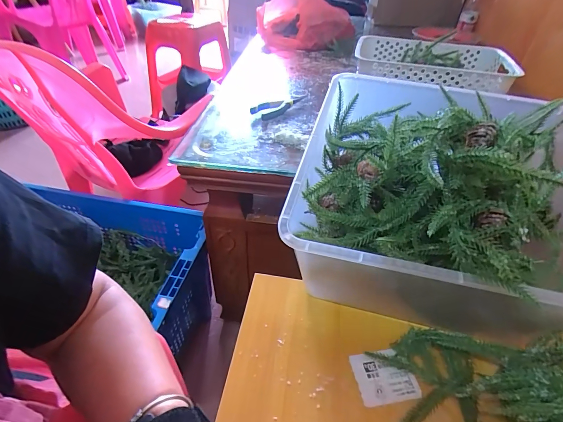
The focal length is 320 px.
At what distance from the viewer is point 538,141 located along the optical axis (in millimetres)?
376

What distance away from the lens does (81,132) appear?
68.4 cm

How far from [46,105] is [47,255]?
1.799 ft

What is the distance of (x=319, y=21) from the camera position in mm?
1095

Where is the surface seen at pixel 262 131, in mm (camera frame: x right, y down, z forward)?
(-38, -156, 637)

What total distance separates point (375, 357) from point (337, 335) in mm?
44

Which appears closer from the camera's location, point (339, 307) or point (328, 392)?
point (328, 392)

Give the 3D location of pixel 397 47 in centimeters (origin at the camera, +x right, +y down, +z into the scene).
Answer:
(28.9, -40.9, 80.9)

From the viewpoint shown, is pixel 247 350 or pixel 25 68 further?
pixel 25 68

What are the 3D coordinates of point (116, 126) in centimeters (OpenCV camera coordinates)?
(-34.9, -17.9, 68.6)

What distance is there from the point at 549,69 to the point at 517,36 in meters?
0.150

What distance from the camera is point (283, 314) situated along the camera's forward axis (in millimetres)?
369

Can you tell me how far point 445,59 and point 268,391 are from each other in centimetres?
75.9

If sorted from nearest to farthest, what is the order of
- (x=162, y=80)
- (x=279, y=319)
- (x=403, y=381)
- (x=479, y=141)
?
(x=479, y=141) < (x=403, y=381) < (x=279, y=319) < (x=162, y=80)

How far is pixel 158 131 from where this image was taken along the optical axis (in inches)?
27.76

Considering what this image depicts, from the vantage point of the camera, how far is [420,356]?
328 mm

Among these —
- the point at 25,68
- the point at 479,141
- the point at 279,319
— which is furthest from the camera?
the point at 25,68

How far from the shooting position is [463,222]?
28.2 cm

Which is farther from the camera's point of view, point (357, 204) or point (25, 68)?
point (25, 68)

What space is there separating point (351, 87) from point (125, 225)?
0.694 metres

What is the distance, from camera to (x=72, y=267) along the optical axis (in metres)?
0.254

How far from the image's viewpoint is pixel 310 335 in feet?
1.149

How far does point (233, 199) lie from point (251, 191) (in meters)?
0.071
